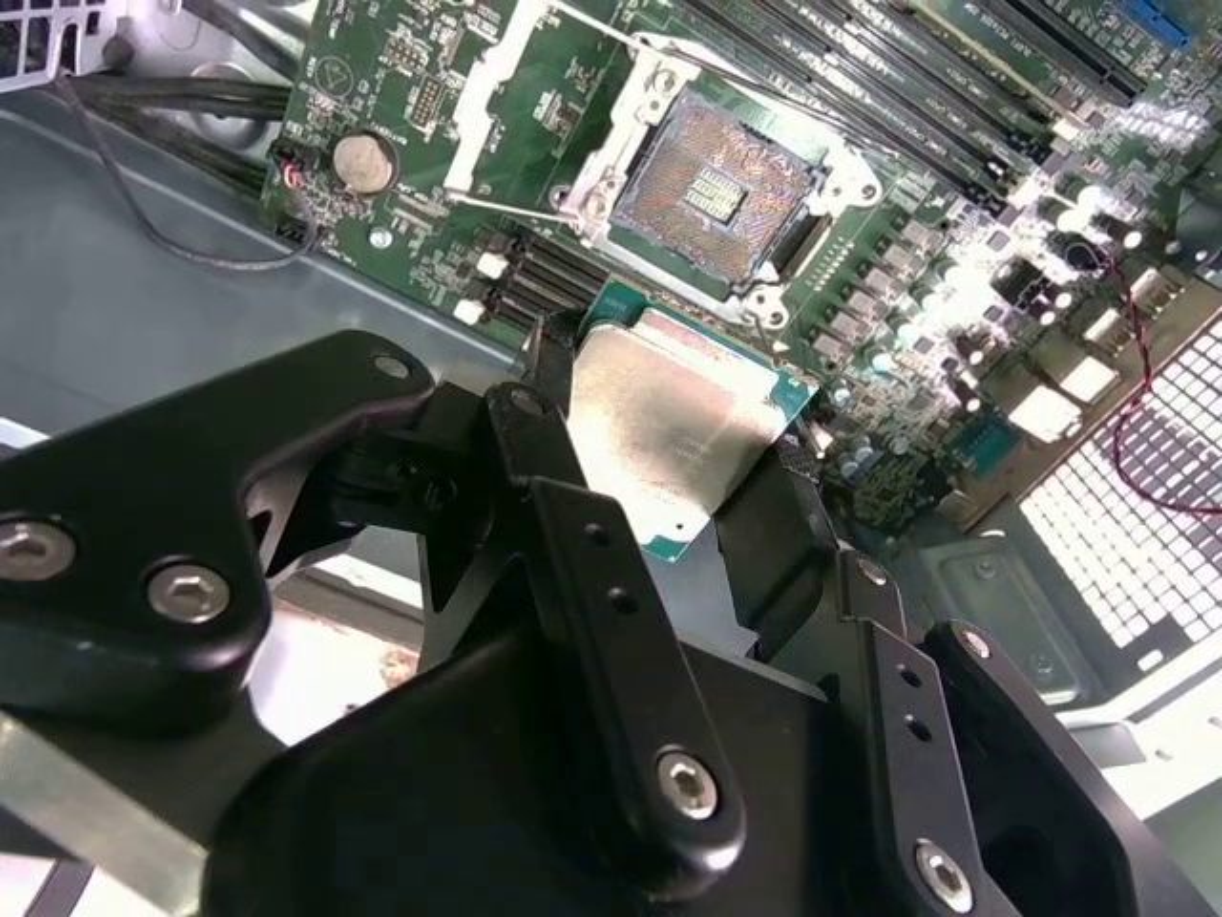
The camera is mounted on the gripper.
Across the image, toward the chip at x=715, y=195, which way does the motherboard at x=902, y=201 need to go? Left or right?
left
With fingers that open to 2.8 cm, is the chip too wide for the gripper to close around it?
yep
